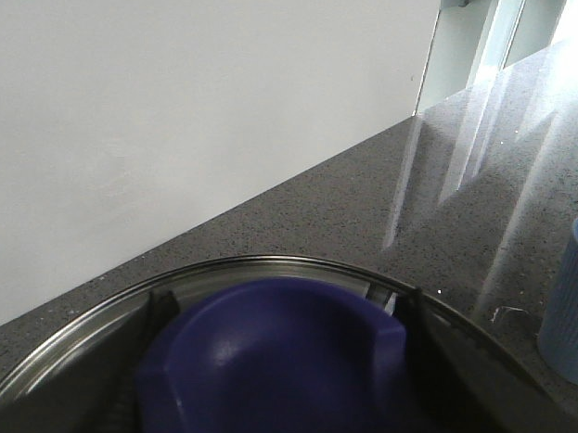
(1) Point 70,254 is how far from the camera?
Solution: 36.0 cm
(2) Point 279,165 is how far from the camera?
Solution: 52.4 cm
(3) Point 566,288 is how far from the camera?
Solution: 32.3 cm
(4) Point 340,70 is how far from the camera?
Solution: 52.9 cm
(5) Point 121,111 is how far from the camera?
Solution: 33.5 cm
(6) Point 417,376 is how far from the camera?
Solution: 8.6 cm
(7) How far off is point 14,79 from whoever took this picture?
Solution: 27.1 cm
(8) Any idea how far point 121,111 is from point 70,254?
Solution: 11.9 cm
